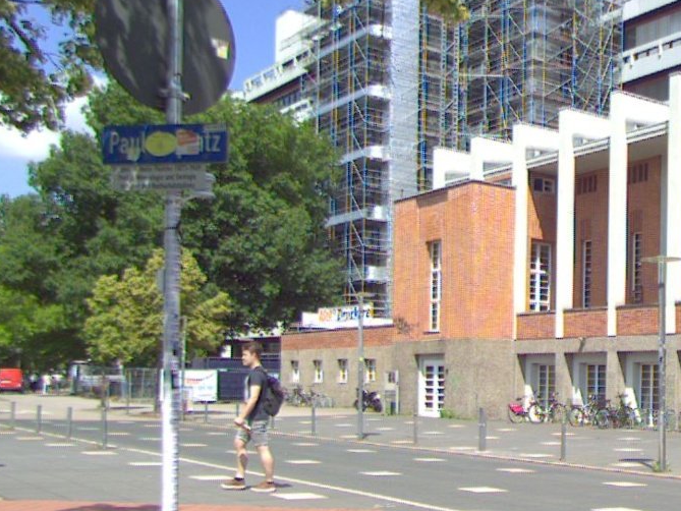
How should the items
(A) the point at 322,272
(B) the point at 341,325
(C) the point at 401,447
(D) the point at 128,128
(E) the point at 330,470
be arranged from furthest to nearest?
(A) the point at 322,272, (B) the point at 341,325, (C) the point at 401,447, (E) the point at 330,470, (D) the point at 128,128

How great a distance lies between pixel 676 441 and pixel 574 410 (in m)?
10.3

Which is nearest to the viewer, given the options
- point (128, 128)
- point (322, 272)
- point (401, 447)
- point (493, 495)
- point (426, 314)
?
point (128, 128)

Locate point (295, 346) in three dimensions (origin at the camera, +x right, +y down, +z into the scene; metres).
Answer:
(-2.41, 5.03, 59.21)

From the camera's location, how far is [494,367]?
129ft

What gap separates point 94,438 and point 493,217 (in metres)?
21.3

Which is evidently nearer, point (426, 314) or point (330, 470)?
point (330, 470)

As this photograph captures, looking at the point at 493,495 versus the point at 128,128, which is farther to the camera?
the point at 493,495

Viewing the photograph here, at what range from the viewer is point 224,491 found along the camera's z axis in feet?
41.4

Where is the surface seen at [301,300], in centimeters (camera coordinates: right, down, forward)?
(-228, 288, 6749)

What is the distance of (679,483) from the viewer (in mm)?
14035

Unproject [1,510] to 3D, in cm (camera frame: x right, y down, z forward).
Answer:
(-319, 240, 1055)

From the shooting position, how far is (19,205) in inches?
2785

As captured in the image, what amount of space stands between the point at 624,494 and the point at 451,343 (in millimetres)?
27248

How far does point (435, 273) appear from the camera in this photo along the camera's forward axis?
41.8 meters

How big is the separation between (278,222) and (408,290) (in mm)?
22370

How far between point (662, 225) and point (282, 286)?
124ft

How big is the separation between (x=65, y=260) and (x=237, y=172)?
1388 centimetres

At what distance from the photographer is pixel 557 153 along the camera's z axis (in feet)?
124

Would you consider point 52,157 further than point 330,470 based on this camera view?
Yes

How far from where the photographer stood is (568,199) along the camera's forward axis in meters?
40.9

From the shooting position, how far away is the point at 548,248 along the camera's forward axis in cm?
4130

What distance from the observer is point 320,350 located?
185 feet
